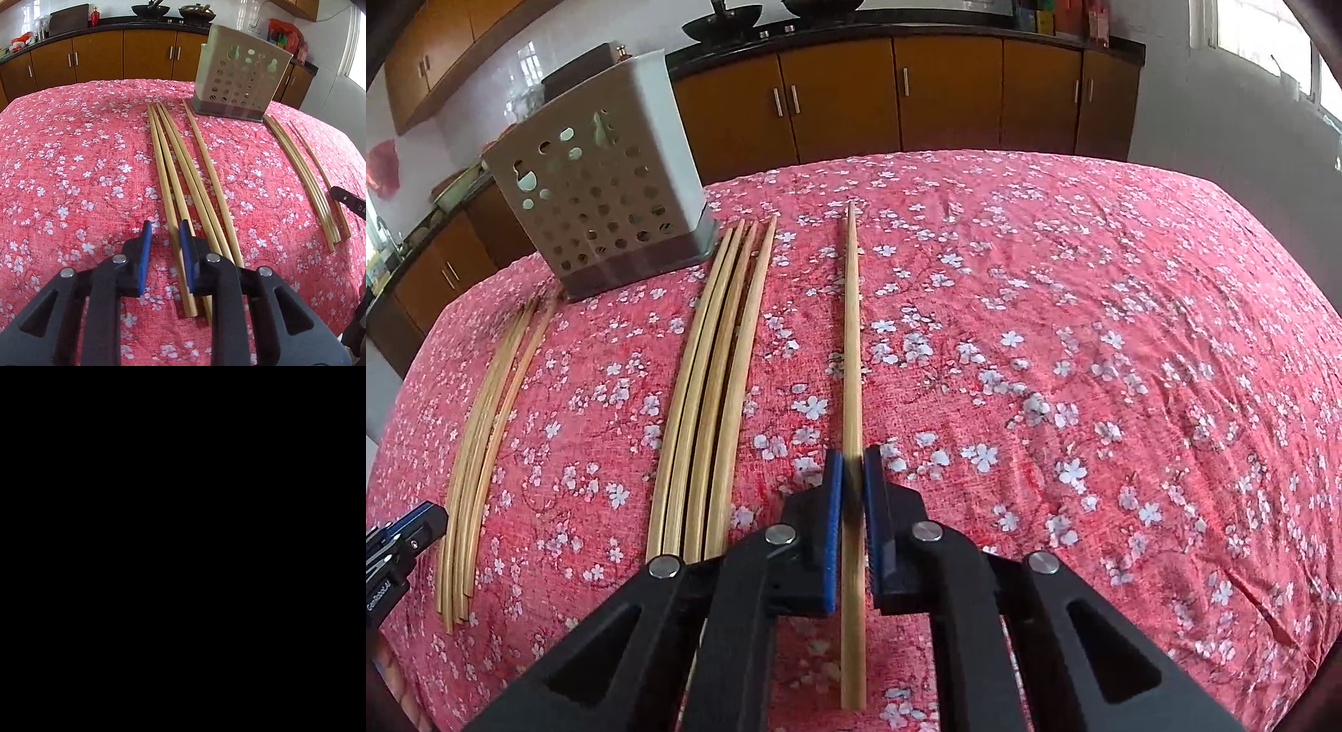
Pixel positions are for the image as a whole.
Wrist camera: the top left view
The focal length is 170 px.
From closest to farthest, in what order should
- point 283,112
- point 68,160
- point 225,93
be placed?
point 68,160 < point 225,93 < point 283,112

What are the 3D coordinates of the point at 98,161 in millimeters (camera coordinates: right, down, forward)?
(-88, -23, 165)

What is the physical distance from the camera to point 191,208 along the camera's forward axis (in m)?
0.153

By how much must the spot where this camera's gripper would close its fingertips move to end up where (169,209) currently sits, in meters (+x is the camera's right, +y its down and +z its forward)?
(0.002, -0.013, 0.015)

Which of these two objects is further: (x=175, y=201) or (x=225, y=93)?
(x=225, y=93)

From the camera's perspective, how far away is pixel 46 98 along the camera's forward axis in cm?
24.1

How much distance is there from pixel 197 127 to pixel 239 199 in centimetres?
11.3

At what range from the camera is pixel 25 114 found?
203 millimetres

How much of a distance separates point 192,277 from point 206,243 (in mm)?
26

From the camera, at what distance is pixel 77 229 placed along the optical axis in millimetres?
118

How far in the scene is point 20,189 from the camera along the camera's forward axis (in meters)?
0.123

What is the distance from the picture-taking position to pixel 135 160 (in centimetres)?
17.4

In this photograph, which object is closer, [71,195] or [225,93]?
[71,195]

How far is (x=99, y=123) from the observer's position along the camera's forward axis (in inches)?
8.10

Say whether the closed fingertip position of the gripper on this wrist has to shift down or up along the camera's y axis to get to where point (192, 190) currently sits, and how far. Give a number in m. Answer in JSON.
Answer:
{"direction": "up", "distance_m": 0.029}

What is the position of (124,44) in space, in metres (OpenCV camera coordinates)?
(-0.384, -0.989, 0.887)

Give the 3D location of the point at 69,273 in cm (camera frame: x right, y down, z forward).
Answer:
(-4.9, 4.1, 5.7)

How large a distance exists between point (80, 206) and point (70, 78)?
55.46 inches

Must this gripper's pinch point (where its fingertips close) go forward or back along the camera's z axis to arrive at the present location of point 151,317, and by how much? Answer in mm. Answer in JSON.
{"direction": "back", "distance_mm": 39}

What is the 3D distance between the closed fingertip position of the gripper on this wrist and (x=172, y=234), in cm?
0.7

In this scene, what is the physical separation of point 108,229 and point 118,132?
0.415 ft

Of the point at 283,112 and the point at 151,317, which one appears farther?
the point at 283,112

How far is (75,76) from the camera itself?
0.960 metres

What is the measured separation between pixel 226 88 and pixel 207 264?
0.239 m

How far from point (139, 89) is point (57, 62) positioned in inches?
48.39

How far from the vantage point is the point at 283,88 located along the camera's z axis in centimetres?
138.4

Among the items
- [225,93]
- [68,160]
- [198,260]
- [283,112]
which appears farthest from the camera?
[283,112]
